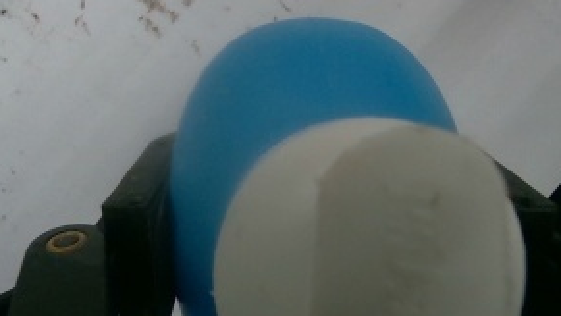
Operator: What distance separates the surface at (560,118) from the surface at (87,128)? I need it in m. Answer in a sentence.
Robot: The actual distance between the surface at (560,118) and the surface at (87,128) is close to 0.263 m.
Operator: How far back from the lens is the surface at (560,118)? I need it in m. Tell me briefly.
Robot: The depth at the surface at (560,118) is 0.241 m.
Operator: How far away does the surface at (536,253) sit from the point where this was shot? I need it in m. Answer in a sentence.
Robot: From the lens, the surface at (536,253) is about 0.077 m away.
Operator: In this photo, does the surface at (87,128) lie less than 0.09 m from the point the shot was taken from? (yes/no)
Robot: No
Operator: Depth reading at the surface at (317,10)? I need it in m. Tell me briefly.
Robot: The surface at (317,10) sits 0.224 m from the camera.
Operator: Estimate the real-world distance between the surface at (317,10) and the surface at (16,268). I need it in m. Answer in a sentence.
Robot: The real-world distance between the surface at (317,10) and the surface at (16,268) is approximately 0.215 m.
